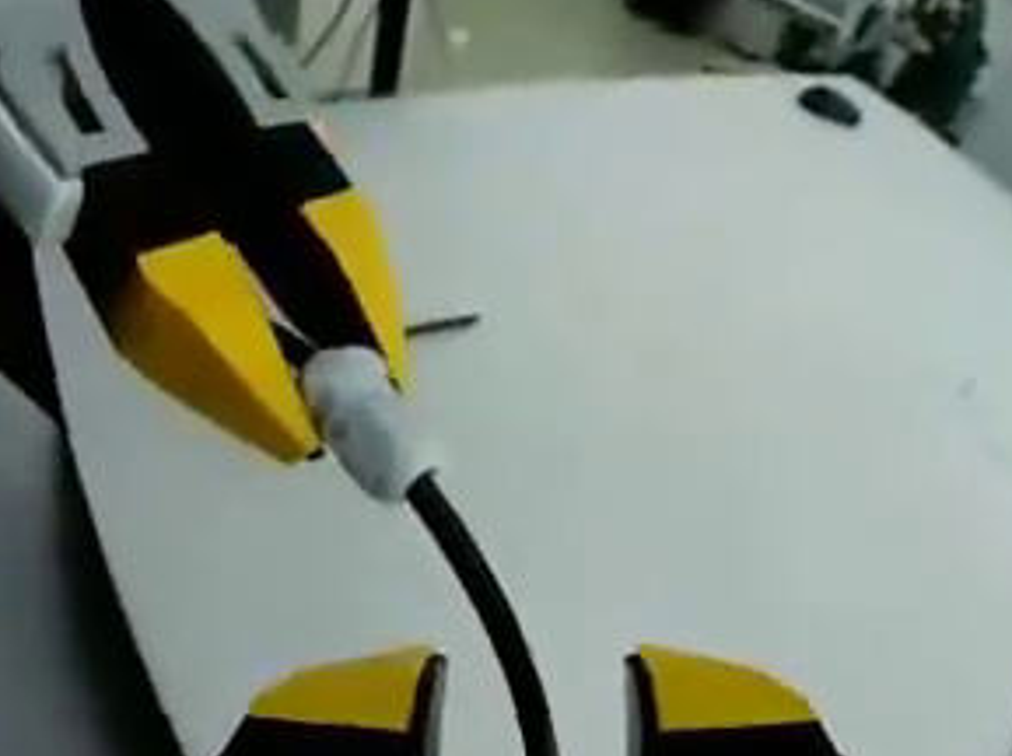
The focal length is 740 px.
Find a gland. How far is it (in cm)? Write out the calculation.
Location: (362, 425)
Endpoints: (327, 446), (405, 399)
Size in the image = √((405 - 327)² + (446 - 399)²) = 91 px
Actual size ≈ 1.8 cm
Distance from the camera = focal length · actual size / size in the image = 740 · 1.8 / 91 = 14.6 cm
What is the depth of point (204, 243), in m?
0.137
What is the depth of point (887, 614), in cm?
35.4
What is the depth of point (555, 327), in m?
0.481
